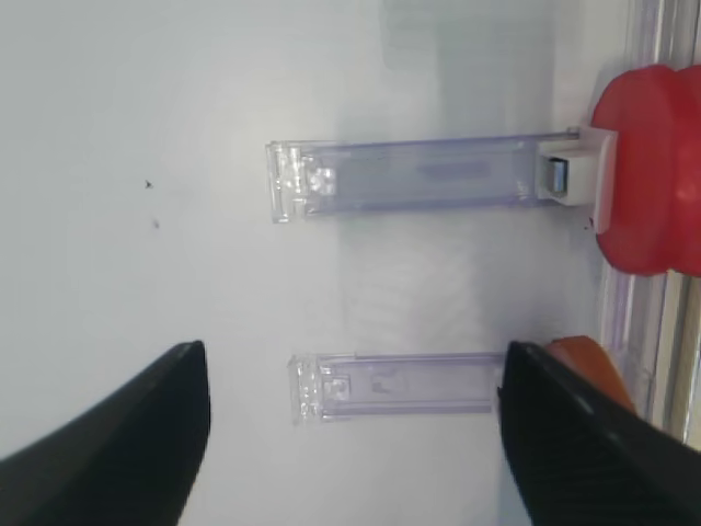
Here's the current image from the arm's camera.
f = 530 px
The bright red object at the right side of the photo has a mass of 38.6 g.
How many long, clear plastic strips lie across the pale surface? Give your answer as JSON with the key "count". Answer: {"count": 2}
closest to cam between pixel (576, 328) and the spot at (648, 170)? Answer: The spot at (648, 170).
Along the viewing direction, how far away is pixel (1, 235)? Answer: Roughly 280 millimeters.
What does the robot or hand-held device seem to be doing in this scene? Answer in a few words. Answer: Reaching toward an orange-red object
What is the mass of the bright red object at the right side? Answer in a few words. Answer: 38.6 g
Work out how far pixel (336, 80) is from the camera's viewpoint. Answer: Roughly 252 millimeters.
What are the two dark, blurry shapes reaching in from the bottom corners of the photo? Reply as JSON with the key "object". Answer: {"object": "gripper fingers"}
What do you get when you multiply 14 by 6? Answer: Multiplying 14 by 6 gives 84.
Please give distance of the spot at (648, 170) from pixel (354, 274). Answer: Around 142 millimeters, point to point.
